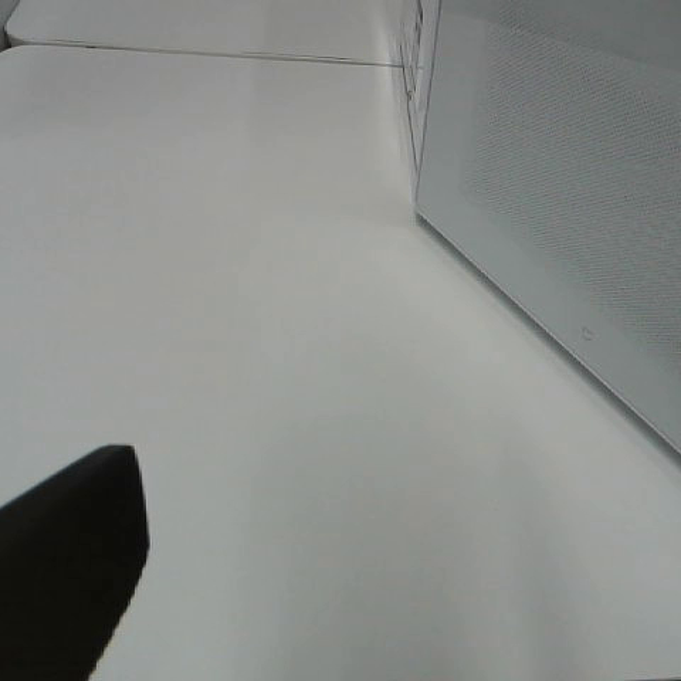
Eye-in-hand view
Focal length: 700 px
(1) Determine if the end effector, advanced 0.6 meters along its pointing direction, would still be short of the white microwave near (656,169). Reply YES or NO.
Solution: NO
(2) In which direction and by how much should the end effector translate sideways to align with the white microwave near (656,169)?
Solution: right by 11.5 centimeters
